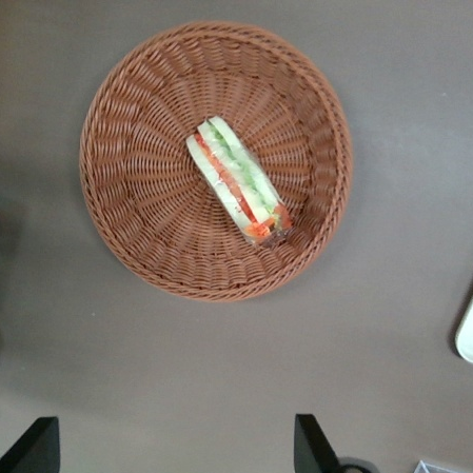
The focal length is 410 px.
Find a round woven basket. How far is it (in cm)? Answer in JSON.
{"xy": [138, 200], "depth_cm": 49.5}
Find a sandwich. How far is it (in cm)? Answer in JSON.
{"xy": [238, 181], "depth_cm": 39.7}
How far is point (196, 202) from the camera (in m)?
0.49
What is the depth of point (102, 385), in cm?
57.2
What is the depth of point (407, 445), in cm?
57.3
